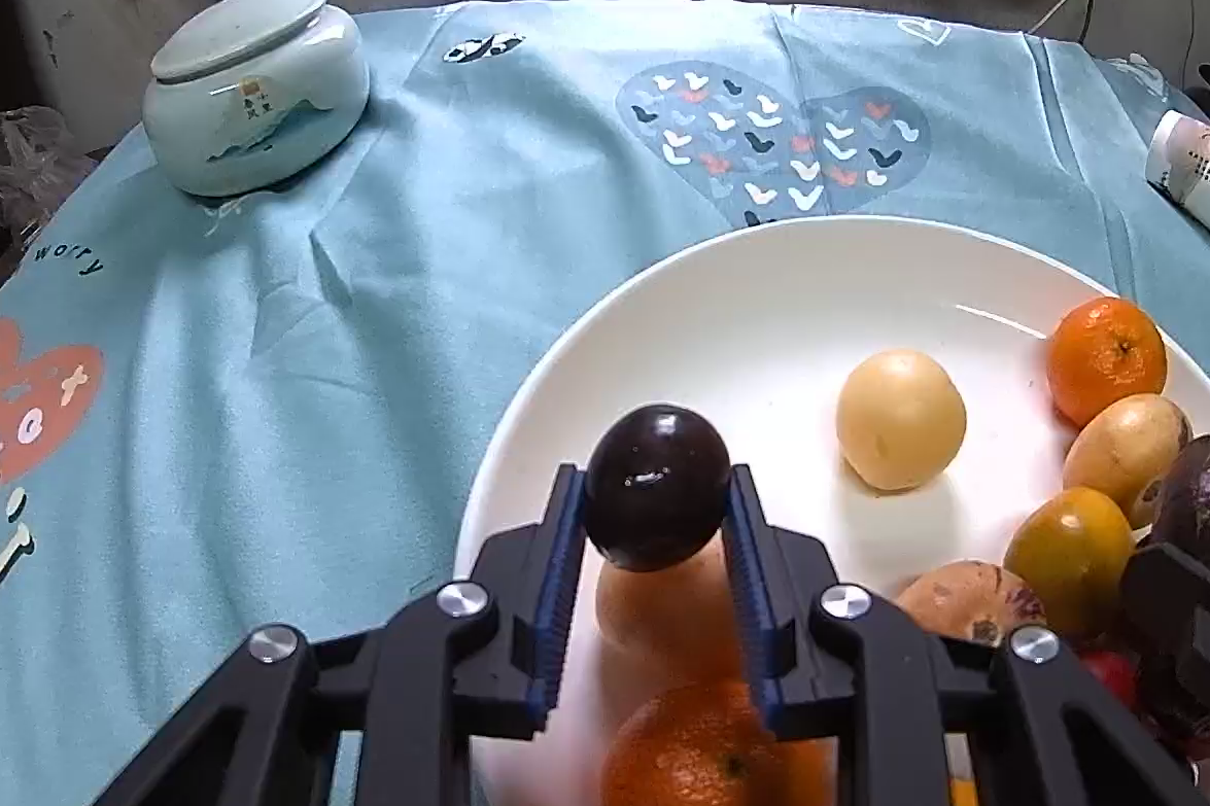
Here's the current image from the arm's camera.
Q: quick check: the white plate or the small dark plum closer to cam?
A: small dark plum
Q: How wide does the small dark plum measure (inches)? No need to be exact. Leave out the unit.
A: 1
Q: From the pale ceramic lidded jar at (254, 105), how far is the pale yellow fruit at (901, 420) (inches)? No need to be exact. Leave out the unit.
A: 12
